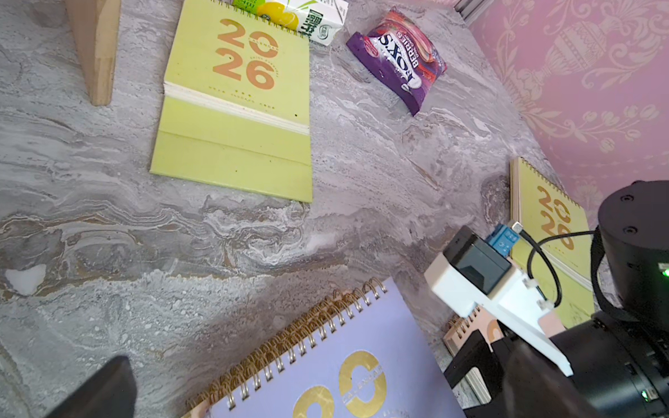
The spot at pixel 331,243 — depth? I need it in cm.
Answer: The range from the camera to the spot at pixel 331,243 is 37.9 cm.
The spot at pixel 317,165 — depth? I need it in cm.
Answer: The range from the camera to the spot at pixel 317,165 is 40.8 cm.
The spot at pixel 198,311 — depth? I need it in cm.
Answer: The range from the camera to the spot at pixel 198,311 is 29.4 cm.
